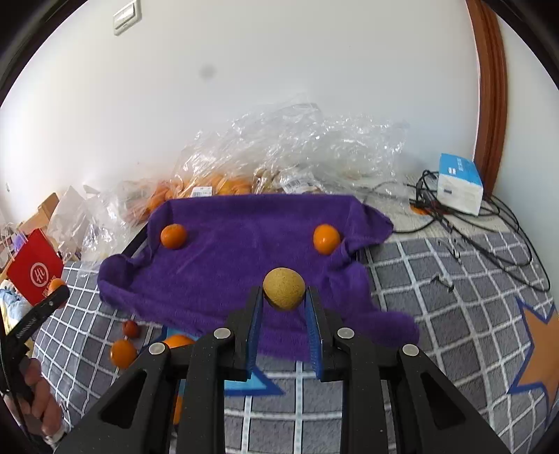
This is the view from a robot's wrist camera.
If a pan meant to centre the blue-white box located at x=459, y=183 went the right way but far too far, which edge of the view would the blue-white box located at x=459, y=183 drift toward, left or right?
left

If the image were mirrored left to right before planning, on which side, right or left, would the blue-white box located at x=459, y=183 appear?
left

